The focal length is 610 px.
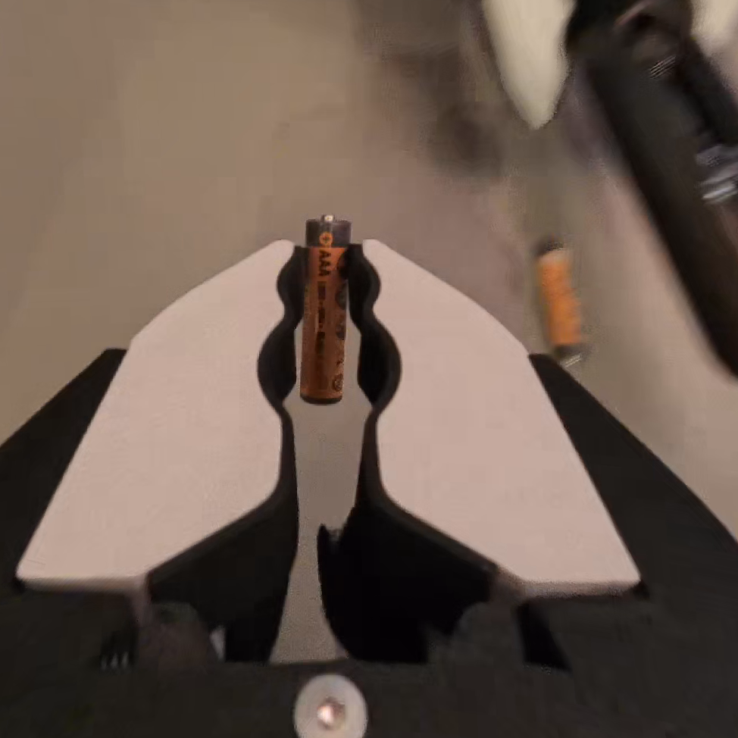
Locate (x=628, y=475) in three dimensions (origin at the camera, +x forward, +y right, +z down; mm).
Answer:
(80, 32, 12)

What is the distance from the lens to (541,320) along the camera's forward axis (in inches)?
9.24

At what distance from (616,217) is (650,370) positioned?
6.3 cm

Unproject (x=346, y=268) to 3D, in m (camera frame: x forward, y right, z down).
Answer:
(0.137, -0.005, -0.024)

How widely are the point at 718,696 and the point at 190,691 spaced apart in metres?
0.047

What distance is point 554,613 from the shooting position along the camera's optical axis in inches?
2.60

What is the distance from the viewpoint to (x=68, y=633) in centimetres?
6.1

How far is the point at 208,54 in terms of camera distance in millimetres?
271

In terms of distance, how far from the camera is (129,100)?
0.868 feet

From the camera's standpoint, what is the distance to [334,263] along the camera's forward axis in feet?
0.443

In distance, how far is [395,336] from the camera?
9.9cm

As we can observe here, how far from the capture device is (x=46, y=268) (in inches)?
9.52

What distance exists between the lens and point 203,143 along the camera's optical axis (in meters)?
0.258

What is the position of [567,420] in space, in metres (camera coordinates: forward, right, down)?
(0.087, 0.027, 0.006)
